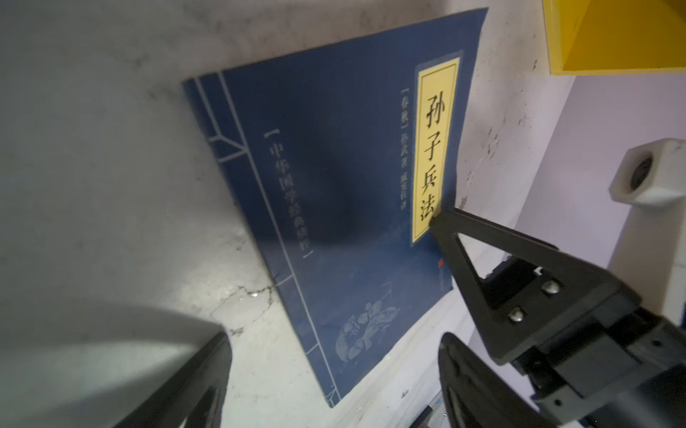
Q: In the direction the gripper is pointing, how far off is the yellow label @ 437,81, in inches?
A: 2.4 in ahead.
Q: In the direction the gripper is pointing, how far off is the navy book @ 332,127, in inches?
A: 1.3 in ahead.
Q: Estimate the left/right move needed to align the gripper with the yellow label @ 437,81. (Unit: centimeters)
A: My estimate is 4.7 cm right.
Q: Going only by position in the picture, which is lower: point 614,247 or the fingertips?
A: In the picture, the fingertips appear lower than point 614,247.
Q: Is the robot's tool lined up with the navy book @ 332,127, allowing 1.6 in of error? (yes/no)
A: no
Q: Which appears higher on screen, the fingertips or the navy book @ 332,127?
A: In the shot, the navy book @ 332,127 appears higher than the fingertips.
